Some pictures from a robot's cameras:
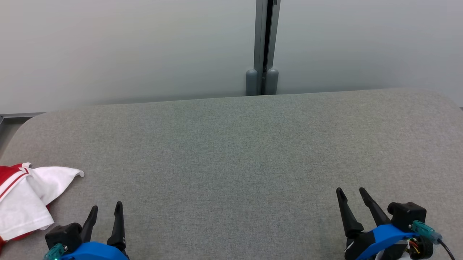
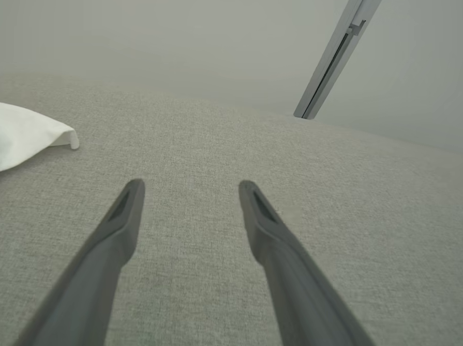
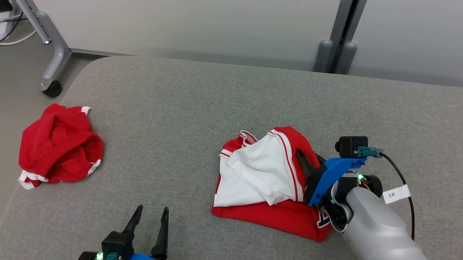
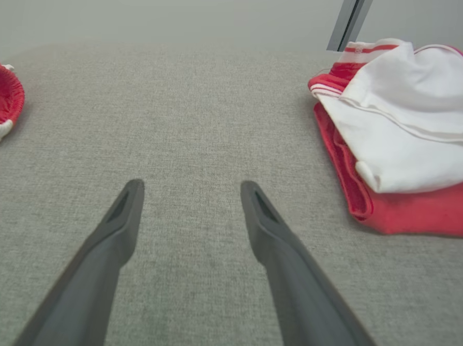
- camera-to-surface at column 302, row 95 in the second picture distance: 28.0in
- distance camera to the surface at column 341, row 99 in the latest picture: 7.8in
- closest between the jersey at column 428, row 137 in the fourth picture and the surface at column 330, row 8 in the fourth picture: the jersey at column 428, row 137 in the fourth picture
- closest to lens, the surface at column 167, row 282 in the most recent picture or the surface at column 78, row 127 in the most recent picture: the surface at column 167, row 282 in the most recent picture
